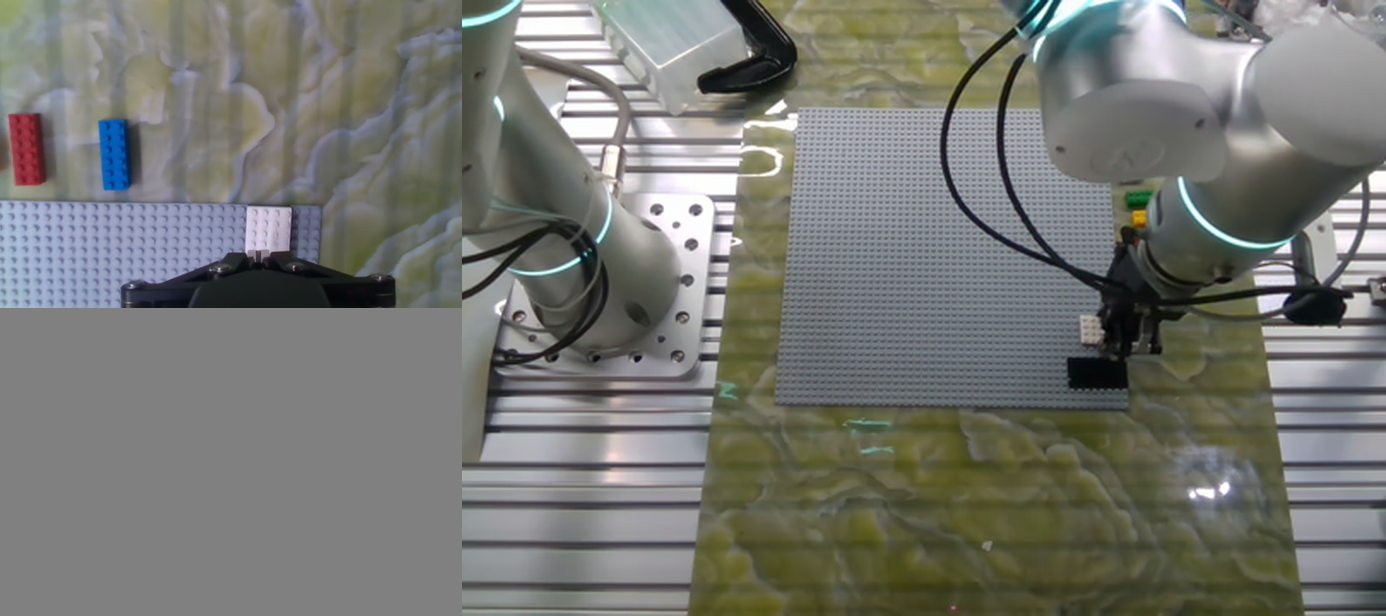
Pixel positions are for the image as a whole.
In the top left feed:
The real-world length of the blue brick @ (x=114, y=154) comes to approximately 5 centimeters.
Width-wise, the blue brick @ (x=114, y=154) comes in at 2 centimeters.
